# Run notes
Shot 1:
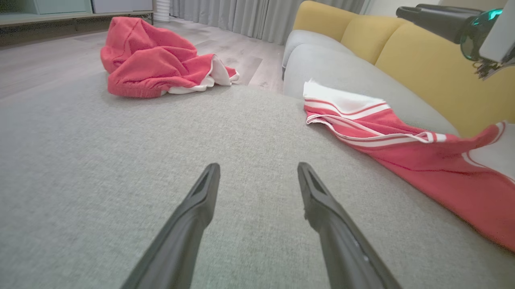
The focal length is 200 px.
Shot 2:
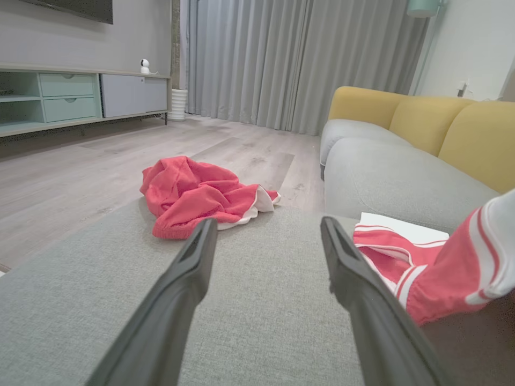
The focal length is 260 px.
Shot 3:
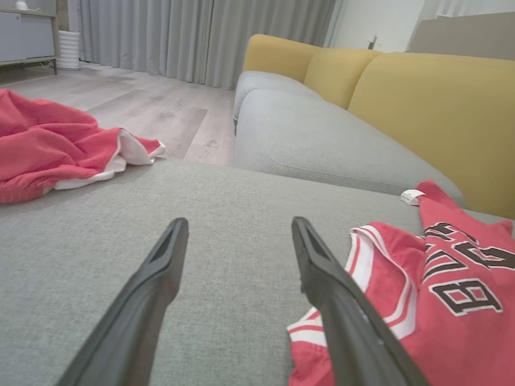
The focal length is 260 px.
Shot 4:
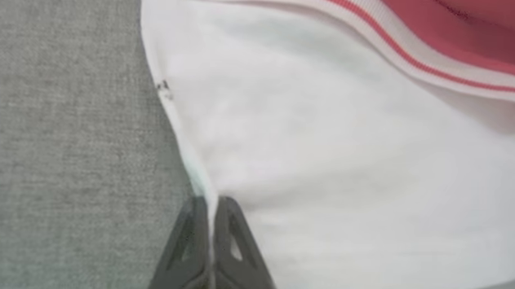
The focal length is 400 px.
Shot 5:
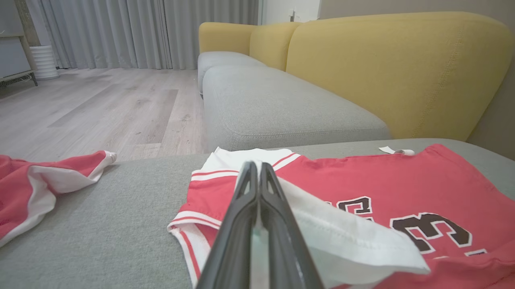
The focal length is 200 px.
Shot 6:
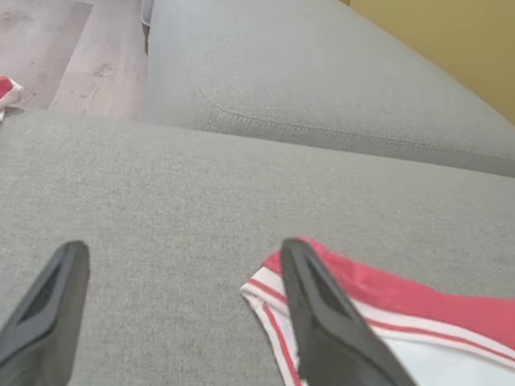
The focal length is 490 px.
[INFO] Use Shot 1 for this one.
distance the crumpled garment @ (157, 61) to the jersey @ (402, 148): 33 cm
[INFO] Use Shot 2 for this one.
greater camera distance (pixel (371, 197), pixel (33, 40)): pixel (33, 40)
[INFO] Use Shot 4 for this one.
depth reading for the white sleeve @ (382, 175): 12 cm
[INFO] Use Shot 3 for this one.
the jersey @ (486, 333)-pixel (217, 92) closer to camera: the jersey @ (486, 333)
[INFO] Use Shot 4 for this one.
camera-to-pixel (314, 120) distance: 12 cm
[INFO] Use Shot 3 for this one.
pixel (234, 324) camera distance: 17 cm
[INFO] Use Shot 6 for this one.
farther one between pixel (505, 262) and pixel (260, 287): pixel (505, 262)
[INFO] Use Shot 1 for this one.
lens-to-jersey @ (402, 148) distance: 23 cm
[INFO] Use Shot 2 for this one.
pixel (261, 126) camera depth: 377 cm
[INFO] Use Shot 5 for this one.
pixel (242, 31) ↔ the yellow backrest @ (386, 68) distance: 212 cm
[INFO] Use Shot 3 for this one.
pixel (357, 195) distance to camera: 41 cm
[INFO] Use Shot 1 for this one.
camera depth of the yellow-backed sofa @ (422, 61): 94 cm
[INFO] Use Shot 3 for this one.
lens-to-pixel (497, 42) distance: 108 cm
